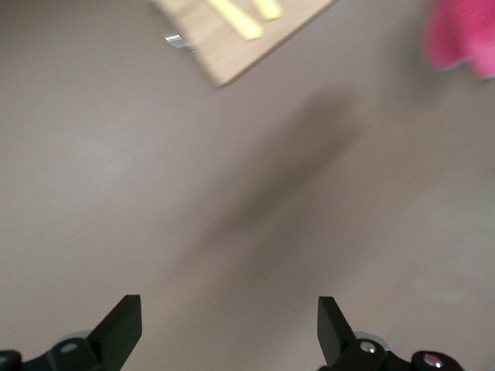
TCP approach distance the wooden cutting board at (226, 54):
13.7 in.
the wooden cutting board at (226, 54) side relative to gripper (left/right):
Left.
